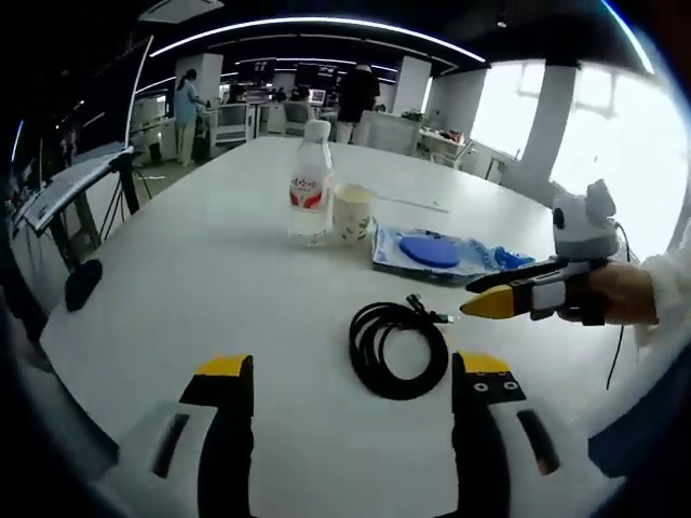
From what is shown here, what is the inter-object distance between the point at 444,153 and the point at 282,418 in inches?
143.76

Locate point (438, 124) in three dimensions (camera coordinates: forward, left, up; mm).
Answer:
(4781, -2163, 3344)

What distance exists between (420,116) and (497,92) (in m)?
1.625

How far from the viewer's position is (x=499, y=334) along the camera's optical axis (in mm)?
253

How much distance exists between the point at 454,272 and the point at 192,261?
38.1 cm

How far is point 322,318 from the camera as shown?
240 mm

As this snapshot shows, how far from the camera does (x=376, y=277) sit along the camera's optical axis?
30.7 cm

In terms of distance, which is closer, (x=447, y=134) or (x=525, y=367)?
(x=525, y=367)

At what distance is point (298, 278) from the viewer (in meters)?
0.281

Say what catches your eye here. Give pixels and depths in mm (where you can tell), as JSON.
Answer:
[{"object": "clear water bottle", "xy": [310, 185]}, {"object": "white table", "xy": [216, 269], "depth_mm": 266}, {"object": "paper cup", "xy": [353, 212], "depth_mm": 303}, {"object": "coiled black cable", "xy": [397, 349]}, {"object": "small blue packet", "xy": [507, 259], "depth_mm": 372}]

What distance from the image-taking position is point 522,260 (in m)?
0.372

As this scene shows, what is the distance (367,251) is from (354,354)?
6.90 inches

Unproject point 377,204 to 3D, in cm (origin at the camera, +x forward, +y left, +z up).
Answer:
(49.2, -5.3, 11.5)

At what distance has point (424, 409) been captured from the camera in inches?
6.75

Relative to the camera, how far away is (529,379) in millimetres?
195

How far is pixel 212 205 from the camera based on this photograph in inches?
15.29

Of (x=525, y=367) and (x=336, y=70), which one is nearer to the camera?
(x=525, y=367)

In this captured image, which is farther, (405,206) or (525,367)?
(405,206)
